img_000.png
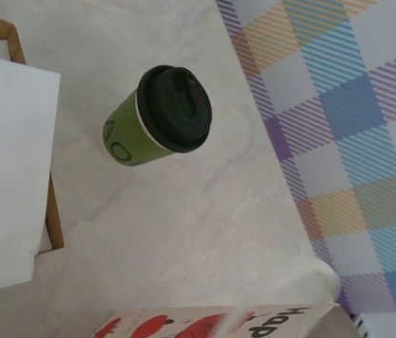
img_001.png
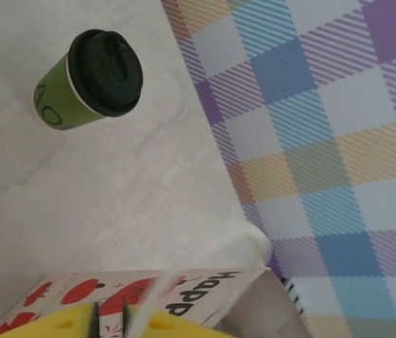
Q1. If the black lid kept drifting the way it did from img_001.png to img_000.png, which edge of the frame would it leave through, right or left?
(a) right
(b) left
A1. (a) right

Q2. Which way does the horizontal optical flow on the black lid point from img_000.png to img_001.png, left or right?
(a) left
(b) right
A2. (a) left

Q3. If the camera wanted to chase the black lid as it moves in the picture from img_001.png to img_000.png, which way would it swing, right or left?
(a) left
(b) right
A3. (b) right

